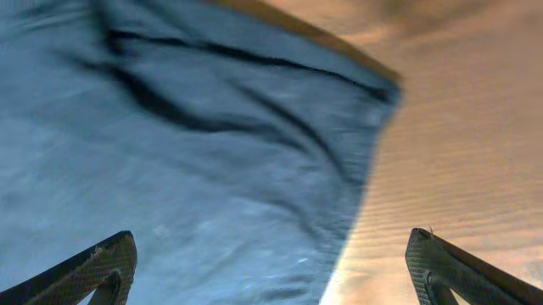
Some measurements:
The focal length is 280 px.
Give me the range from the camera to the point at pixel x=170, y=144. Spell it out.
Twenty centimetres
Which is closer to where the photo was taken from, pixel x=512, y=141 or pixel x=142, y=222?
Pixel x=512, y=141
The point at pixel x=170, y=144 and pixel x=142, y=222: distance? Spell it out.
Eight centimetres
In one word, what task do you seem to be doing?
Folding
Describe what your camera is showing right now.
A rumpled piece of blue fabric with pale speckles lies on a brown wooden-looking surface, with the dark tips of my gripper at the bottom corners.
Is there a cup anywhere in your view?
No, there isn't.
